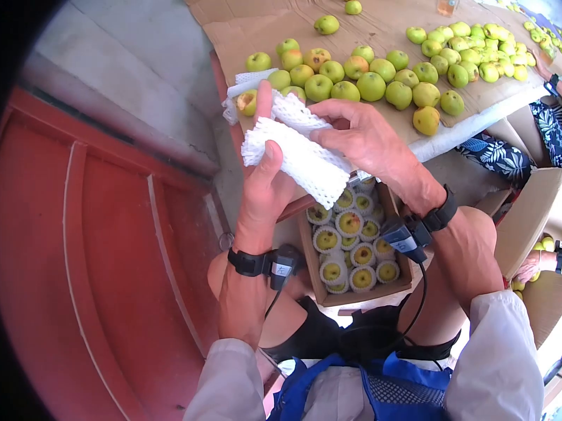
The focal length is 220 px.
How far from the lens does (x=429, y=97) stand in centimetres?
32.4

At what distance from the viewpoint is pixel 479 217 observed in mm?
231

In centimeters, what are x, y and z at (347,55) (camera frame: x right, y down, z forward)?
(16.3, -43.1, 46.1)

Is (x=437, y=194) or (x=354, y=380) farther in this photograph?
(x=354, y=380)

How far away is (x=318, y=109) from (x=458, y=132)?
0.360m

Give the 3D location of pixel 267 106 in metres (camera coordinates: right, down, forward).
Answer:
(-0.019, -0.119, 0.228)

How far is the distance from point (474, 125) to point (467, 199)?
1.449 ft

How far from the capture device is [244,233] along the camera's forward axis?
296 millimetres

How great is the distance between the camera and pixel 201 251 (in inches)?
28.27

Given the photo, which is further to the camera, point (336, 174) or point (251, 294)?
point (251, 294)

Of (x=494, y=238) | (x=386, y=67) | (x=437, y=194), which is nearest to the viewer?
(x=437, y=194)

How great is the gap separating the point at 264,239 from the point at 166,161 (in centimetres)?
64.8

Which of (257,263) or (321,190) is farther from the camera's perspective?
(257,263)

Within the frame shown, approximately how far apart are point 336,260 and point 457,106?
52.4cm

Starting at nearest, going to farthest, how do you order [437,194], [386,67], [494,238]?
[437,194], [494,238], [386,67]

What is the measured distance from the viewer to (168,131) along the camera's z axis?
2.246 ft

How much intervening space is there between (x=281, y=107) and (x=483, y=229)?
1.110 ft

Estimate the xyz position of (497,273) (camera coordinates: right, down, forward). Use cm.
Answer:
(29.0, 8.6, 16.9)

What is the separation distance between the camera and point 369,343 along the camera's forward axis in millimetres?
368

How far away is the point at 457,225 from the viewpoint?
0.620 feet

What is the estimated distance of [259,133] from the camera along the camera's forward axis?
0.215 meters

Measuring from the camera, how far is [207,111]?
993mm

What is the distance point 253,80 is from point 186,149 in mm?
401
